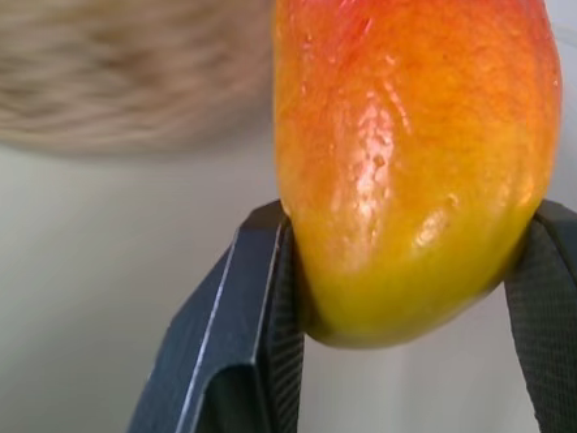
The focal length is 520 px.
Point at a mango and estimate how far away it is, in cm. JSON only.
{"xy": [418, 86], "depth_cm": 6.9}
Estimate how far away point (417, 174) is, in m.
0.067
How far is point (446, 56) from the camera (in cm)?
7.0
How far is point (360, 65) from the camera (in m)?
0.072
